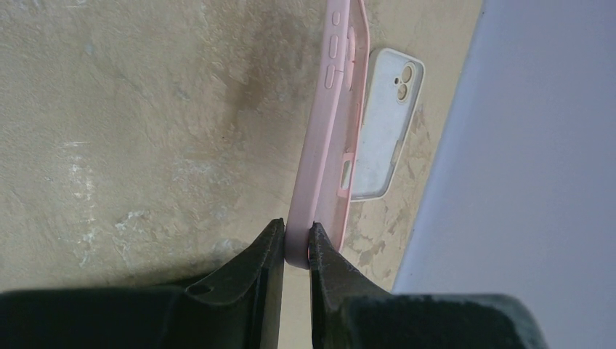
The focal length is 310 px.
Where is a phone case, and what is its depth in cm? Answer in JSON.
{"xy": [390, 109], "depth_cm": 31.7}
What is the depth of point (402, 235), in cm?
43.7
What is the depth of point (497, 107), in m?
0.379
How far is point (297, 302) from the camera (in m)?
0.350
